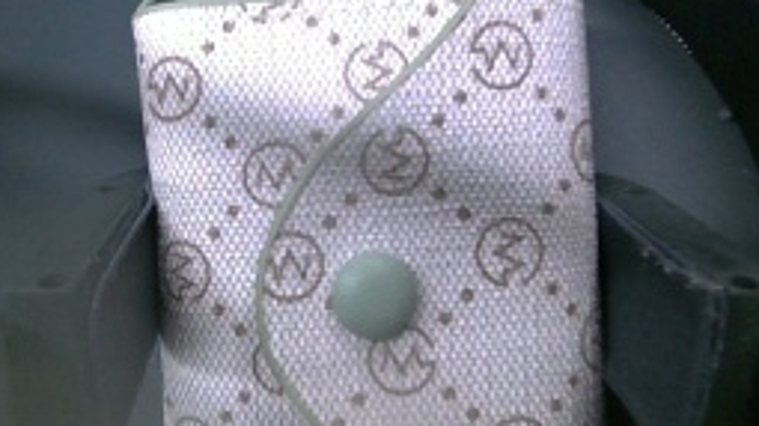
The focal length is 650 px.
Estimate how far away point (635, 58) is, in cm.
10.6
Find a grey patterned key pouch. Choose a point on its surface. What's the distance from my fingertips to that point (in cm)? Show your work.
Where the fingertips would meet: at (356, 210), depth ≈ 11.2 cm
Grey patterned key pouch: at (370, 117), depth ≈ 7.9 cm
Ahead = object depth - fingertip depth = 7.9 - 11.2 = -3.3 cm
Right of the fingertips ≈ -0.1 cm
Down from the fingertips ≈ -1.3 cm
Total distance = sqrt(ahead^2 + right^2 + down^2) = sqrt((-3.3)^2 + (-0.1)^2 + (-1.3)^2) = 3.5 cm
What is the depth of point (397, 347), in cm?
8.0
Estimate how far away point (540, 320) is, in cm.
7.9
